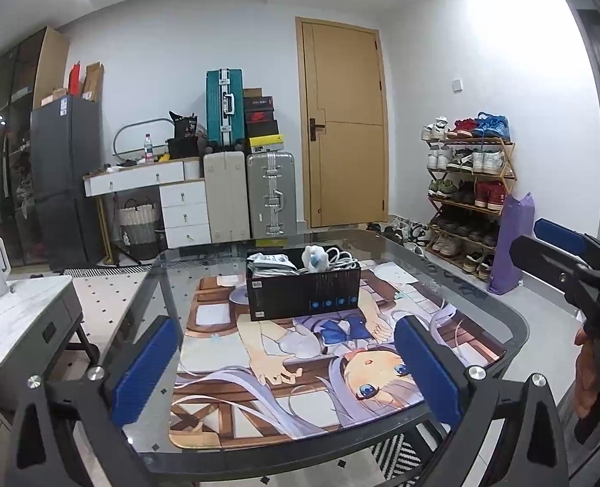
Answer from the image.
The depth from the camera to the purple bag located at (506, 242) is 1.087 m.
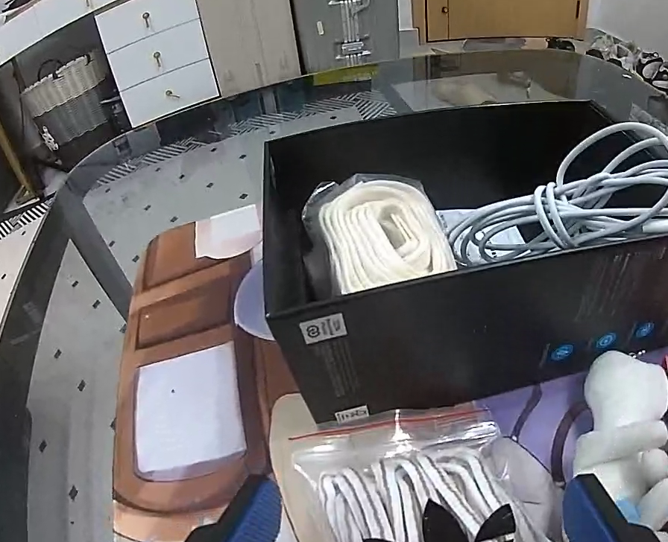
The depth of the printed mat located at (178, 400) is 0.200 m.
